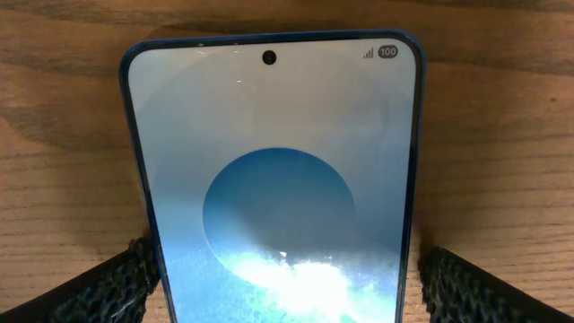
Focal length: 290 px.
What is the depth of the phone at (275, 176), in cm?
7.9
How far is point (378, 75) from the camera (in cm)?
7.0
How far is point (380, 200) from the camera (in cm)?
8.0
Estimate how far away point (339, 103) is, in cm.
7.2
